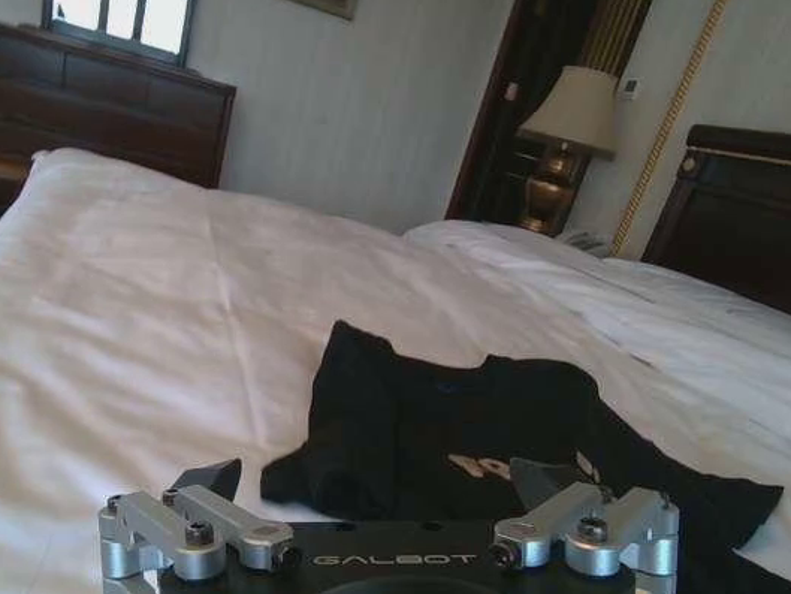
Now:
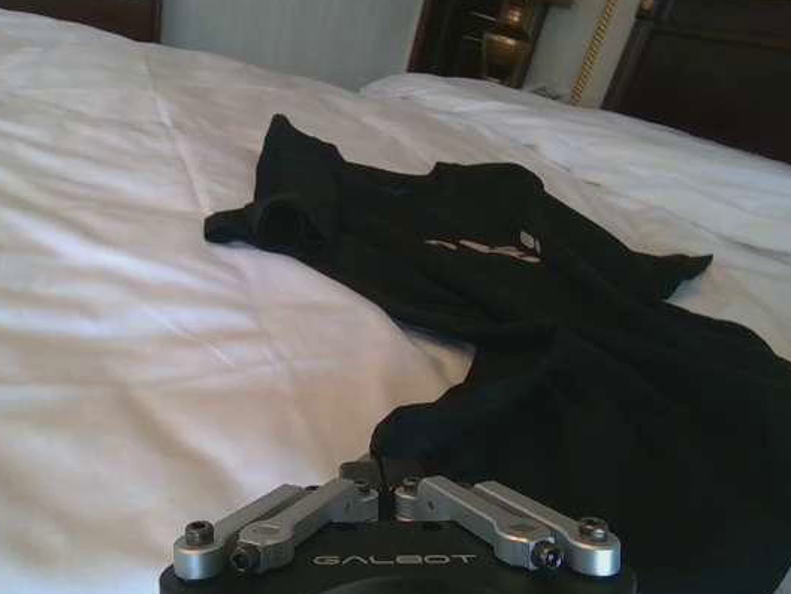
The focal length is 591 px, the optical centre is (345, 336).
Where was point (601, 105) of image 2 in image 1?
[643, 257]
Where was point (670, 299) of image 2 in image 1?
[742, 551]
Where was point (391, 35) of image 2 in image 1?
[436, 168]
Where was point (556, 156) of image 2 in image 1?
[605, 327]
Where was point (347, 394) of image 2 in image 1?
out of view
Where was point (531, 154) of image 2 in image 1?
[579, 325]
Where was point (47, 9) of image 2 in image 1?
[122, 135]
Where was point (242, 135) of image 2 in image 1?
[297, 315]
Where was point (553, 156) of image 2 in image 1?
[602, 326]
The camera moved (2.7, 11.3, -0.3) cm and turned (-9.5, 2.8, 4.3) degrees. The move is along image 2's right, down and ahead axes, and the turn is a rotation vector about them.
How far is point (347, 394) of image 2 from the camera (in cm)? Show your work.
Same point in image 1: out of view, so can't triangulate
Depth ≈ 30.2 cm
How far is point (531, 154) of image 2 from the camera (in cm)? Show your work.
Same point in image 1: (579, 325)
Lens distortion: small
Corrected for the turn = (579, 325) rotated by (9.5, -2.8, -4.3) degrees = (545, 210)
Parallax in y = 210 - 154 = 56 px
Pixels from centre = 210 - 336 = -126 px
Depth = (focal length × move down - pixels from centre × move ahead) / parallax = (591 × 11.3 - (-126) × (-0.3)) / 56 = (6678.3 - 37.8) / 56 = 6640.5 / 56 = 118.6 cm
